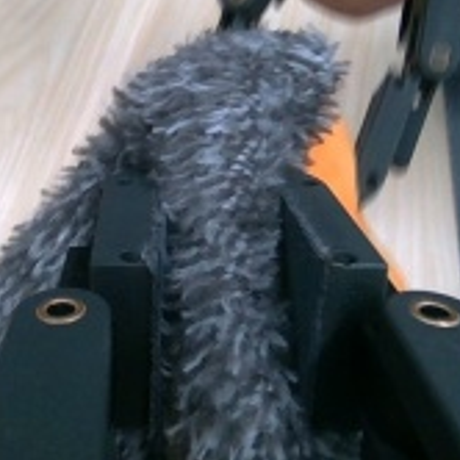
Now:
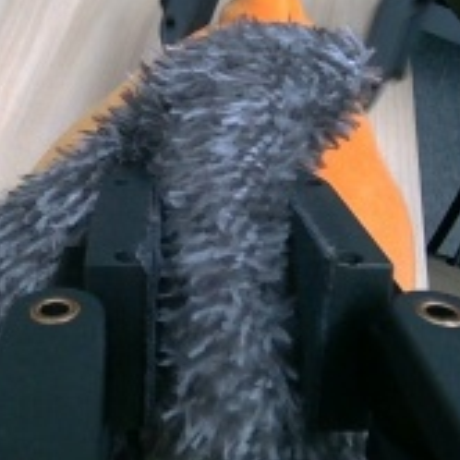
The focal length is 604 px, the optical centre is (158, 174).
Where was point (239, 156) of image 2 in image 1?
moved
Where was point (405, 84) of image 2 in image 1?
[440, 129]
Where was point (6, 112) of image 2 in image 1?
[66, 161]
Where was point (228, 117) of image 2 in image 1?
moved
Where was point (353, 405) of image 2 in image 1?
on the gripper
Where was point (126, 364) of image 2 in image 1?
on the gripper
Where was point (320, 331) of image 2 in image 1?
on the gripper
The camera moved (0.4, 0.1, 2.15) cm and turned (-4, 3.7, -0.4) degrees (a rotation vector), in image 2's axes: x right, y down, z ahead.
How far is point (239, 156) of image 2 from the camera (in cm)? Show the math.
Match in image 1: it moved, so can't triangulate
Depth ≈ 9.5 cm
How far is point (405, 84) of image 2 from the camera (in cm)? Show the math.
Match in image 1: (440, 129)
Lens distortion: small
Corrected for the turn = (440, 129) rotated by (4, -3.7, 0.4) degrees = (396, 90)
Shift in x = 396 − 405 = -9 px, too small to triangulate
Depth ≈ 33.0 cm
